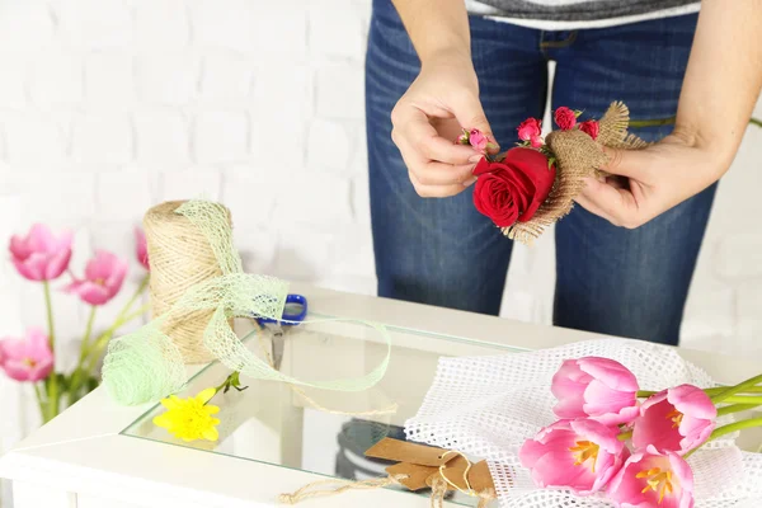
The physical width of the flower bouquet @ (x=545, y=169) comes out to 0.08 meters.
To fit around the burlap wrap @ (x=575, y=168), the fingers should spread 0.05 meters.
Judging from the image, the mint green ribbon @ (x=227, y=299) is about 0.26 meters long.
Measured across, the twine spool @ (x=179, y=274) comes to 0.07 meters.
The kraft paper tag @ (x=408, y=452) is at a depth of 1.18 meters.
